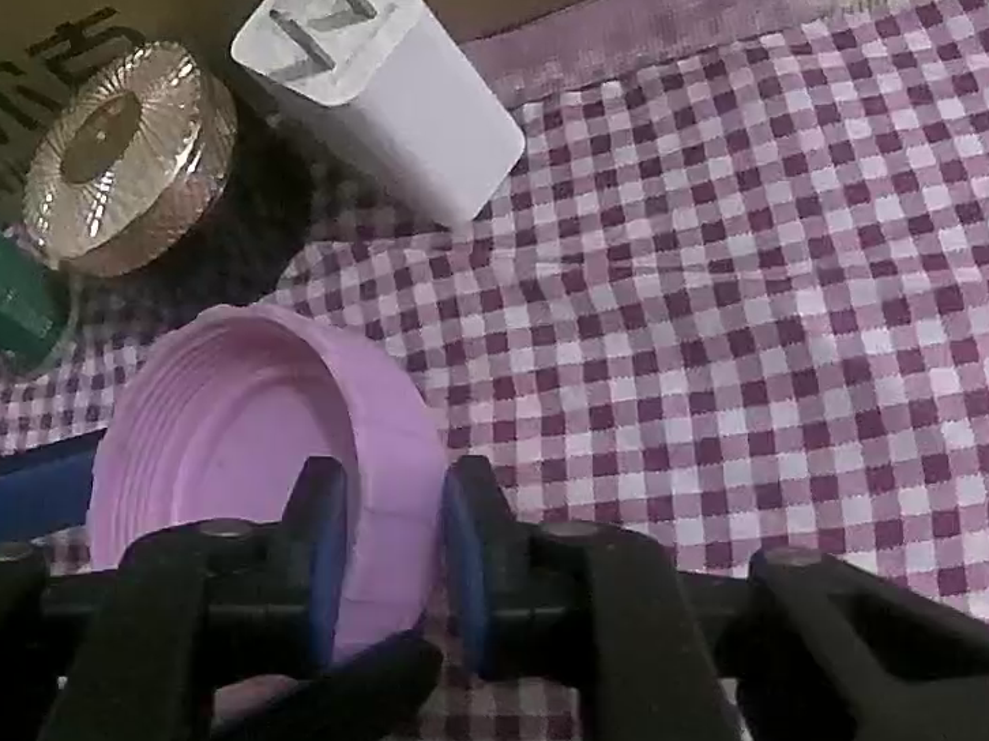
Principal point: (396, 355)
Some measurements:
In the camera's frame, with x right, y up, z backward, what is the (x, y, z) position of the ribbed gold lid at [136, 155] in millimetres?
(-58, 30, -219)
